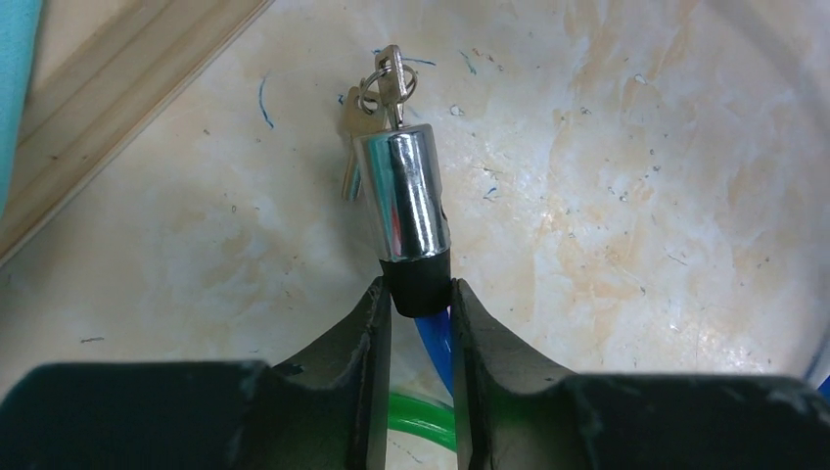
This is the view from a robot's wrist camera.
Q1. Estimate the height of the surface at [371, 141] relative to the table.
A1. 1.4 in

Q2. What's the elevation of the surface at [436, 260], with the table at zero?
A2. 1.4 in

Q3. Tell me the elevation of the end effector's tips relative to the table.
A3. 0.8 in

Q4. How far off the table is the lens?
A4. 6.5 in

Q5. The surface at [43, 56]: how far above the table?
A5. 2.1 in

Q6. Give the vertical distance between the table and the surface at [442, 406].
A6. 0.0 in

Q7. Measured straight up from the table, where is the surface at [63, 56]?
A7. 2.0 in

